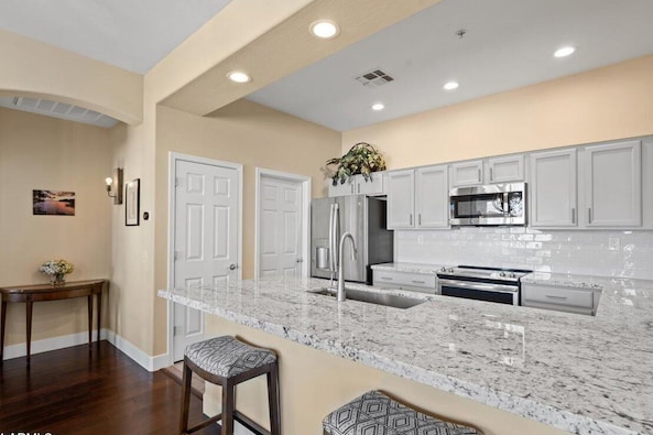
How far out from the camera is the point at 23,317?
3575 mm

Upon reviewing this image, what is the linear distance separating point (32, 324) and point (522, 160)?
5598mm

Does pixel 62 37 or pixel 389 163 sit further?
pixel 389 163

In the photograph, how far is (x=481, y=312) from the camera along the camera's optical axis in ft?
5.09

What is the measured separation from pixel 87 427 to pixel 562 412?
2.85 metres

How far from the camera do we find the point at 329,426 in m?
1.13

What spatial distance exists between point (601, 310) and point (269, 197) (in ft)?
11.4

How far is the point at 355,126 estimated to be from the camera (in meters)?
5.07

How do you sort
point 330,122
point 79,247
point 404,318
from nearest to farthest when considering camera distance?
point 404,318, point 79,247, point 330,122

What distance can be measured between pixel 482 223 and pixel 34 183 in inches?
199

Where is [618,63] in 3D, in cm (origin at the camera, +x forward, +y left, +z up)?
(313, -273, 144)

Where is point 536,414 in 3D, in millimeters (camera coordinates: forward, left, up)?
(718, -461, -432)

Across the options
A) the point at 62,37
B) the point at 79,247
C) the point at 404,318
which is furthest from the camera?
the point at 79,247

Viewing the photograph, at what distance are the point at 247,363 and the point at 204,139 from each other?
274cm

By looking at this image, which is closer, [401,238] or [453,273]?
[453,273]

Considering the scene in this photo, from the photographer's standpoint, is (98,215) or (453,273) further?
(98,215)

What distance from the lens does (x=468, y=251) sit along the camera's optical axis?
3.98 meters

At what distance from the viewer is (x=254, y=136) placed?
163 inches

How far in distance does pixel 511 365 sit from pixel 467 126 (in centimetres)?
371

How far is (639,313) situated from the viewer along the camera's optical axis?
1682 millimetres

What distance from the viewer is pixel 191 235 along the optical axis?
138 inches

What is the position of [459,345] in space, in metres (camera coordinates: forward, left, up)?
(1.08, -0.44, -0.42)

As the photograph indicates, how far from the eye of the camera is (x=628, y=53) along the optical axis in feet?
9.72
